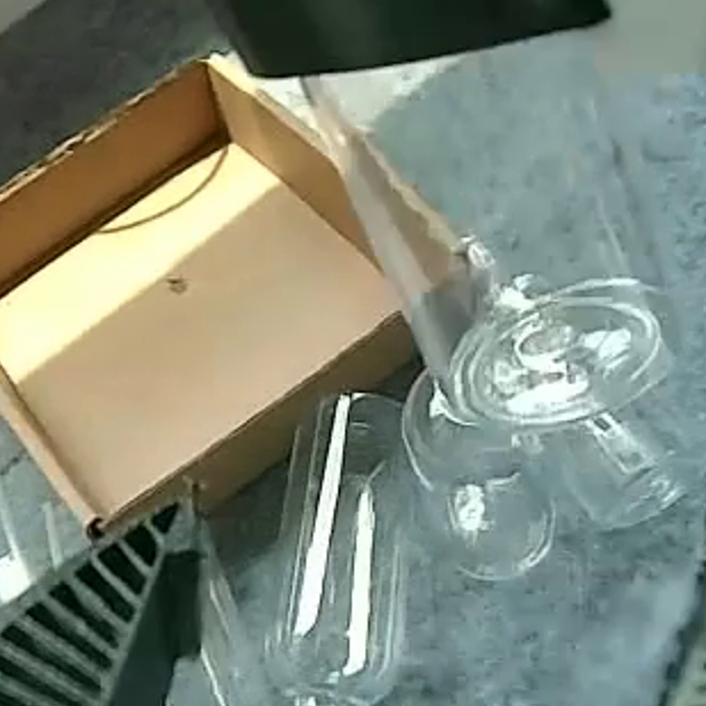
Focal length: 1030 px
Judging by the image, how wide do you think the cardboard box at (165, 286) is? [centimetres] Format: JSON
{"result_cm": 15}
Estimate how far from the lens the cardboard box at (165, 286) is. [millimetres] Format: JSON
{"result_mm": 401}
